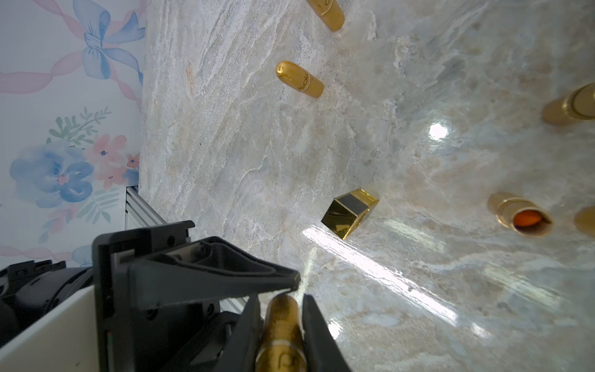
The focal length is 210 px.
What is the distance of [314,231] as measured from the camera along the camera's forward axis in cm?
26.1

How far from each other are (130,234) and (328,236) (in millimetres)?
196

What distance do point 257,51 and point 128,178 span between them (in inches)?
20.96

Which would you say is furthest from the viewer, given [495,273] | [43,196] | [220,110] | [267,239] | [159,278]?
[43,196]

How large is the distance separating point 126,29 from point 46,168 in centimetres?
34.6

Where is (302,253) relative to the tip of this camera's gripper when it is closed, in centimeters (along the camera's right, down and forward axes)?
(2.3, 3.2, 17.9)

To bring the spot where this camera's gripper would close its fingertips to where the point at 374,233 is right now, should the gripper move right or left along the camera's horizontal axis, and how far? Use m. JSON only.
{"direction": "right", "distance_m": 0.094}

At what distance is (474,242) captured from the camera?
0.570ft

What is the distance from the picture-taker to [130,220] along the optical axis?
0.596 metres

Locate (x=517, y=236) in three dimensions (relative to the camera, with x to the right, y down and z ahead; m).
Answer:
(0.179, 0.036, 0.159)

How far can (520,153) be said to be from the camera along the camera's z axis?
0.154 meters

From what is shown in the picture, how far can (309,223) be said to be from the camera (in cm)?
26.5

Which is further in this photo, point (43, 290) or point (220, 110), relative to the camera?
point (220, 110)

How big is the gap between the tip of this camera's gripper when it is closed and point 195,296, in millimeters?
42

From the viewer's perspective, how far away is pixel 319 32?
23.5 centimetres

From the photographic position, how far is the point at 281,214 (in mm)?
289

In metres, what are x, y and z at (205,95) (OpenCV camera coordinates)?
(-0.136, -0.146, 0.361)

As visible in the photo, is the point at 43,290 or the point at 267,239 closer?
the point at 43,290

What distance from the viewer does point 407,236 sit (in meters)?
0.202

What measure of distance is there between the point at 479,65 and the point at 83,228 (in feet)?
2.659

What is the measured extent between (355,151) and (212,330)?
195mm

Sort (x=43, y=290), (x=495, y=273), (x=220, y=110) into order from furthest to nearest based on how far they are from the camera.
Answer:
(x=220, y=110), (x=495, y=273), (x=43, y=290)

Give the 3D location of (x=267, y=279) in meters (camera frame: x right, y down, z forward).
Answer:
(-0.008, 0.043, 0.103)

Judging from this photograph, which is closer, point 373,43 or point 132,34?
point 373,43

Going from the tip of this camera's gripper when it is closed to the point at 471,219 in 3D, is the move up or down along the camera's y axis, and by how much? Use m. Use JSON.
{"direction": "up", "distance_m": 0.025}

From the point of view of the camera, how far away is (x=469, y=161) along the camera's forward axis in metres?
0.171

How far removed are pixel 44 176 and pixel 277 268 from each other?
0.632 meters
